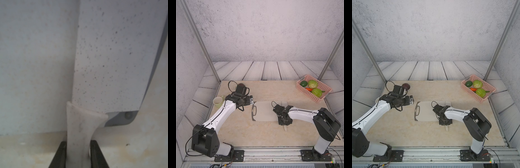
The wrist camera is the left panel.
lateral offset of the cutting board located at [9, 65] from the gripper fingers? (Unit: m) 0.046 m left.
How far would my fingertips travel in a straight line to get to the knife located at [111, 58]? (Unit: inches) 3.1 in.
